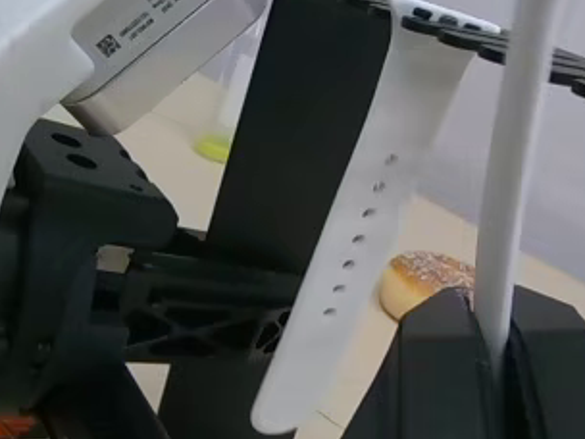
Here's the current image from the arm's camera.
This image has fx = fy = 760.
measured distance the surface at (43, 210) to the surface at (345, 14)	2.7 inches
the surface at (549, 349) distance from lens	2.8 inches
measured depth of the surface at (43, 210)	5.4 inches
